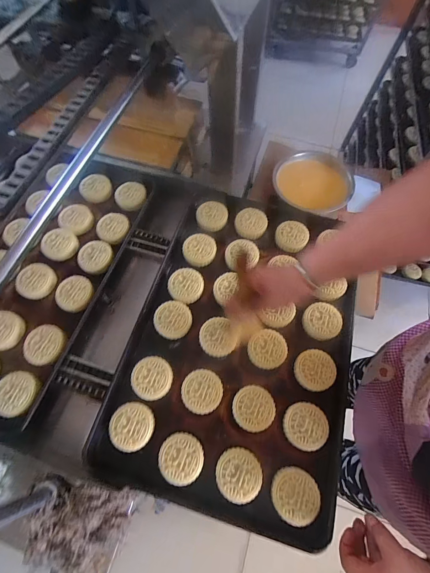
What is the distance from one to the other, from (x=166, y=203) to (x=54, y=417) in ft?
1.79

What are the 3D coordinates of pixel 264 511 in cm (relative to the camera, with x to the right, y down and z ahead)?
(7.5, 34.2, 42.4)

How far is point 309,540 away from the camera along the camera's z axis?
401 mm

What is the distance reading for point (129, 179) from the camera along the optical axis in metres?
0.70

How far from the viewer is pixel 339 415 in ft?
1.68

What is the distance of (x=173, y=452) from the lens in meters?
0.45

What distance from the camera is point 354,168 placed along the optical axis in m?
0.94

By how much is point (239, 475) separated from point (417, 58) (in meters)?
1.55

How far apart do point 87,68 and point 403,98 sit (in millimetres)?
1173

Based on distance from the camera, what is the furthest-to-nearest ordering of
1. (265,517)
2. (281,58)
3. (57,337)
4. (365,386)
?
(281,58), (365,386), (57,337), (265,517)

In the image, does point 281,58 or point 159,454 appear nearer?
point 159,454

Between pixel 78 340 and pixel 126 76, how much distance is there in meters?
0.58

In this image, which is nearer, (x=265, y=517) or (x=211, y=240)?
(x=265, y=517)

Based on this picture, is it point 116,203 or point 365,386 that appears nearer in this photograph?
point 365,386

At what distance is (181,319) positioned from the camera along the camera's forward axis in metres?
0.54

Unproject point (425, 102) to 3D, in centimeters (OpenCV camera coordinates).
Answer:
(72.2, -62.9, 95.3)

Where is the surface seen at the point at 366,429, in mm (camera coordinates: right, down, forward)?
(326, 308, 599)

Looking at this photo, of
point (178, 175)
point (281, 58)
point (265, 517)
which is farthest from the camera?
point (281, 58)

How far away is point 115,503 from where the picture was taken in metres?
0.45

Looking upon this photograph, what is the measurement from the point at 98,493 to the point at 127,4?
894mm

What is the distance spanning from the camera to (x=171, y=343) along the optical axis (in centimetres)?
55.2

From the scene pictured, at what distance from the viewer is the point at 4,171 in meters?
0.75

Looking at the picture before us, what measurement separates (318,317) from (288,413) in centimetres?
18.7
